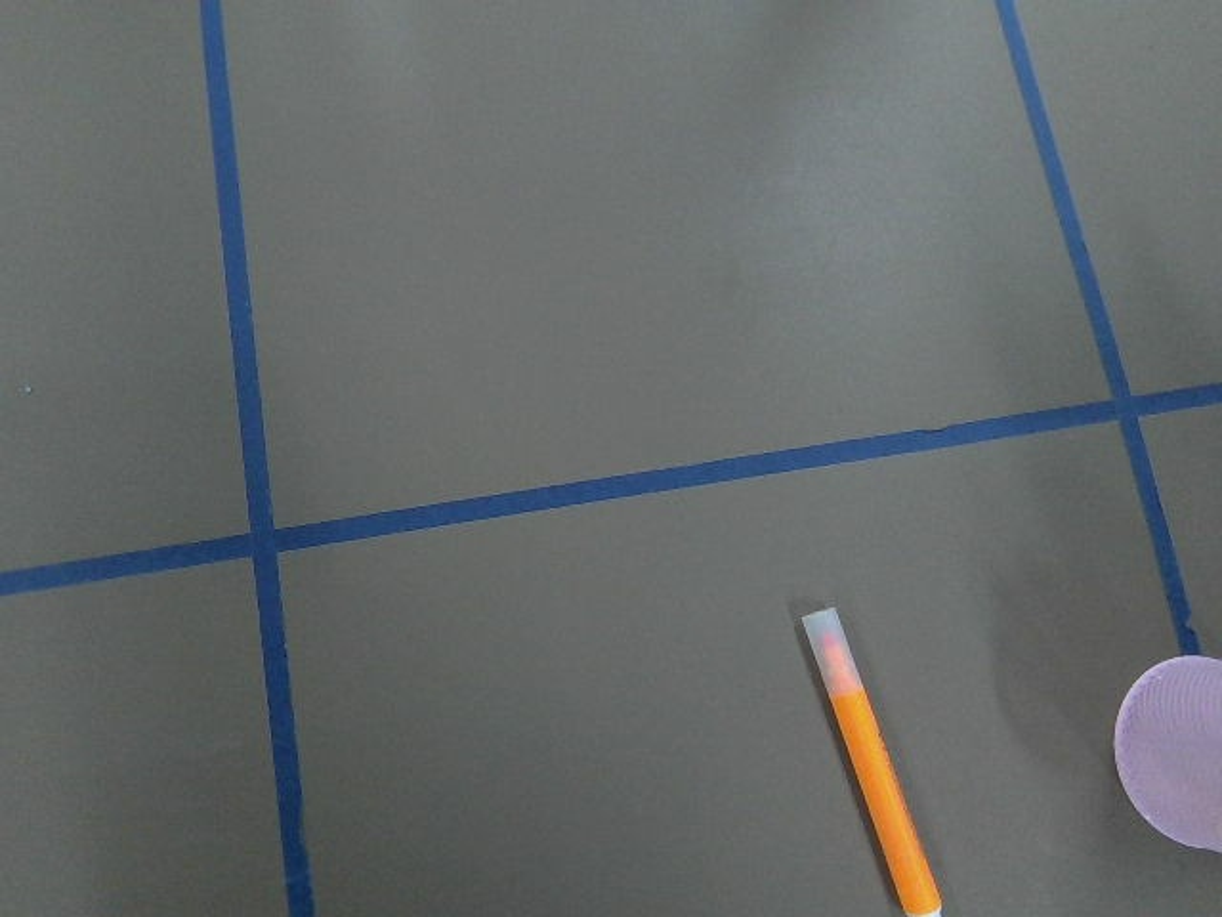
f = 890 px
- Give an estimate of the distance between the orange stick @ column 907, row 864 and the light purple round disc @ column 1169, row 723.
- The vector from the orange stick @ column 907, row 864 to the light purple round disc @ column 1169, row 723 has a length of 13 centimeters.
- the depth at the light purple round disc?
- Looking through the camera, the light purple round disc is about 39 centimeters away.
